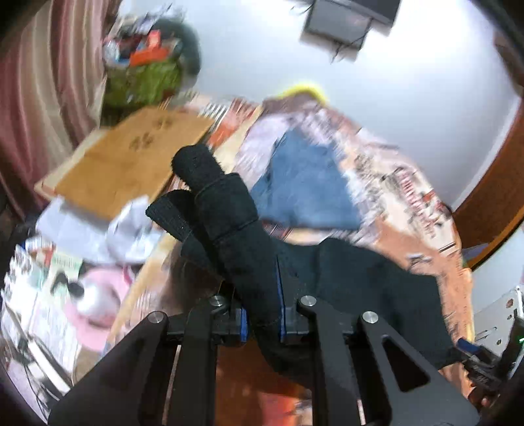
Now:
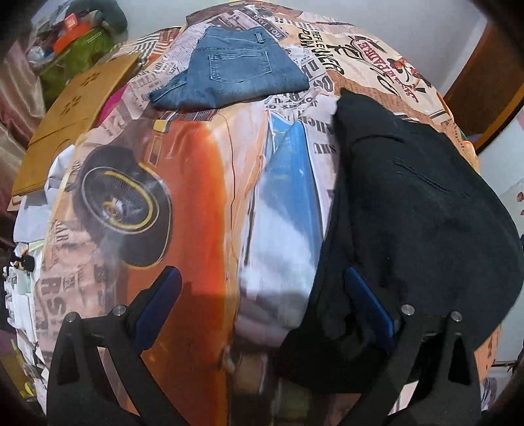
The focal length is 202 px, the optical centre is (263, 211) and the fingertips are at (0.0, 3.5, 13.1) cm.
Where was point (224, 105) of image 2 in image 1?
[295, 227]
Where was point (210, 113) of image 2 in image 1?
[283, 231]
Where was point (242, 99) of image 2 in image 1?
[310, 226]
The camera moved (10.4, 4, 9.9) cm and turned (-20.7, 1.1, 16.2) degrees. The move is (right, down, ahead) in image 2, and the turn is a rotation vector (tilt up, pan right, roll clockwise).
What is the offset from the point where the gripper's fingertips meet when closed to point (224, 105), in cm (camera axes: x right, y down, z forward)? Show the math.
Same point in image 1: (295, 227)
Lens distortion: too large to triangulate
Depth ≈ 27.9 cm
Right of the camera ≈ -6.0 cm
Down from the camera ≈ -16.5 cm
Offset = (right, down, depth) − fingertips = (-6.0, -16.5, 27.9) − (0.0, 3.5, 13.1) = (-6.0, -20.0, 14.8) cm
If I closed now, would that point be between the fingertips? no
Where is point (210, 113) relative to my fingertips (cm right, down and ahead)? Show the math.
Same point in image 1: (283, 231)
Lens distortion: too large to triangulate
Depth ≈ 27.6 cm
Right of the camera ≈ -8.1 cm
Down from the camera ≈ -14.9 cm
Offset = (right, down, depth) − fingertips = (-8.1, -14.9, 27.6) − (0.0, 3.5, 13.1) = (-8.1, -18.4, 14.5) cm
If I closed now, would that point be between the fingertips? no
